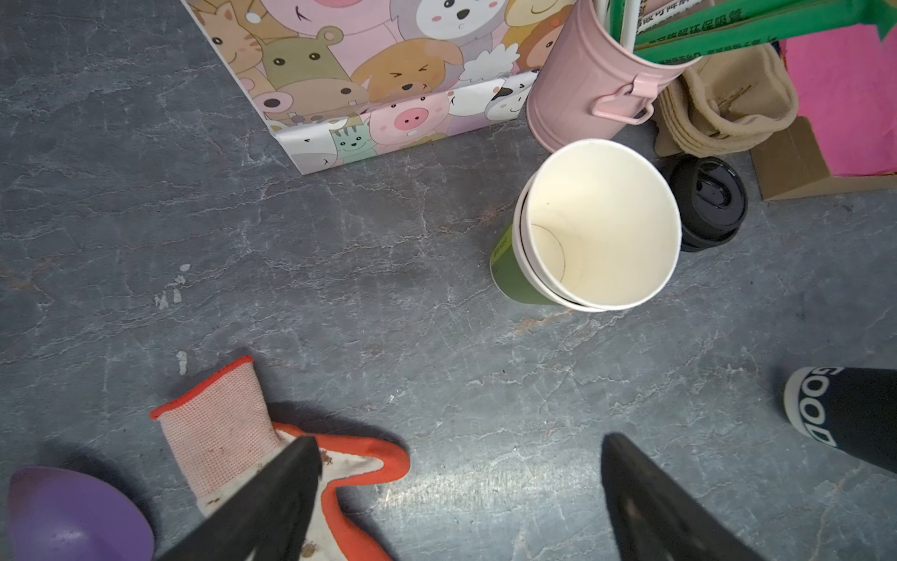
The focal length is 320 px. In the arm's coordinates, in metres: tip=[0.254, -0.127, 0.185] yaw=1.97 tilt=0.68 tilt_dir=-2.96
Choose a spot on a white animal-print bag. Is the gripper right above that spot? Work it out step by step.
White animal-print bag: at (369, 73)
Spot straight below the gripper: (417, 383)
Gap right in the picture ≈ -0.037 m
Gap up in the picture ≈ 0.176 m
Picture right, in the arm's axes = (cos(yaw), sin(yaw)) = (cos(1.97), sin(1.97)) = (-0.389, 0.921)
Picture up, in the arm's axes = (-sin(yaw), cos(yaw)) = (-0.921, -0.389)
Move = gap right × picture right + gap up × picture up = -0.037 × (-0.389, 0.921) + 0.176 × (-0.921, -0.389) = (-0.148, -0.103) m
Goal = tip + move = (0.254, -0.127) + (-0.148, -0.103) = (0.106, -0.230) m
Distance to move = √((-0.148)² + (-0.103)²) = 0.180 m
Lined up (within 0.02 m)? 0.180 ≥ 0.02, so no
